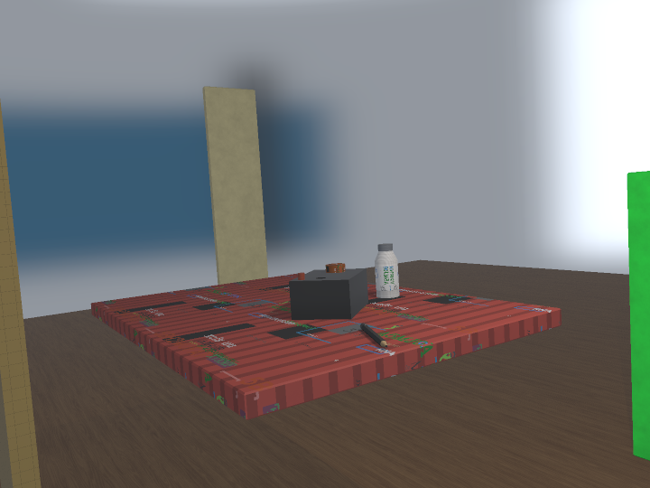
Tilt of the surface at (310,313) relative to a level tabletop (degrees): 90
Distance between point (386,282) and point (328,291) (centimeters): 20.5
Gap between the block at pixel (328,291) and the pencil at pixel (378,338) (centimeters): 7.7
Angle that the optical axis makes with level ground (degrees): 4
